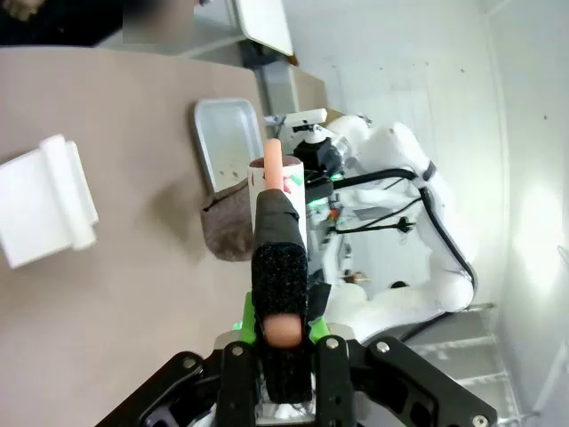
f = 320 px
1. Estimate the camera's range to the spot at <559, 237>. In m, please.
About 2.1 m.
2. Estimate the camera's range to the spot at <341, 38>. In m, please.
About 3.5 m.
3. Estimate the camera's range to the spot at <522, 349>. In m, please.
About 2.7 m.
